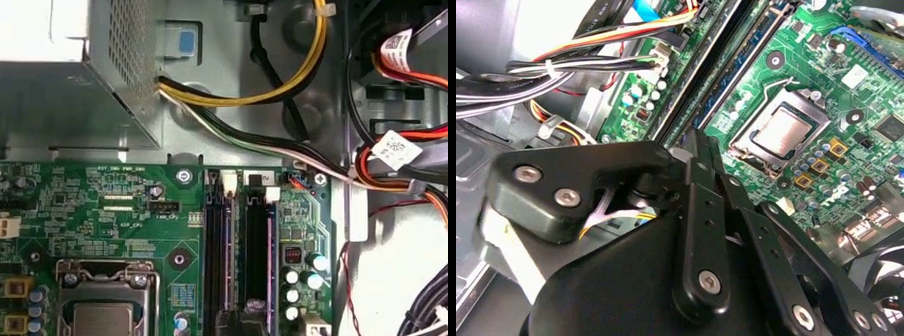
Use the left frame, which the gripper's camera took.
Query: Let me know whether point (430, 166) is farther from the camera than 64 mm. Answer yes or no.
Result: Yes.
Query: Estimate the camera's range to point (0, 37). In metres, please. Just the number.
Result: 0.083
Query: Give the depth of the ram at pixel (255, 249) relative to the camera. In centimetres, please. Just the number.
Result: 21.4
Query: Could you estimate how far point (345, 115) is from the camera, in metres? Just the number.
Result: 0.240
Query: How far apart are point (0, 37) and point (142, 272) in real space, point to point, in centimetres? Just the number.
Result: 15.7
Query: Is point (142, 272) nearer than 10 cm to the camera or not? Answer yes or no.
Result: No.
